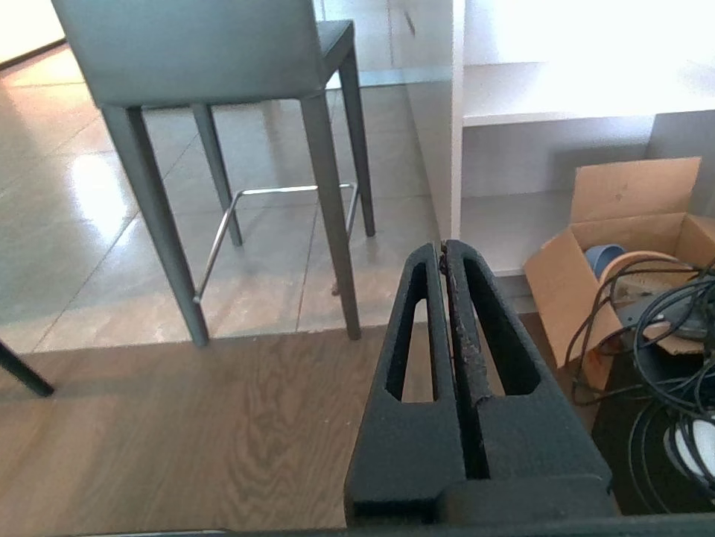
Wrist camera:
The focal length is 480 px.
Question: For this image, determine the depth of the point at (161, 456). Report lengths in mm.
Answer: Roughly 889 millimeters.

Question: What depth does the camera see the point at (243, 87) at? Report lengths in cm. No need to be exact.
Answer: That's 76 centimeters.

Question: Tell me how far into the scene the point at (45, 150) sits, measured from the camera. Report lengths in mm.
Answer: I'd say 2228 millimeters.

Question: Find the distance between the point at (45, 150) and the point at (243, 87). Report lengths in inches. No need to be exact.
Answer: Close to 75 inches.

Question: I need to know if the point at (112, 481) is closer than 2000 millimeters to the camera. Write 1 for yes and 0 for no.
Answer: 1

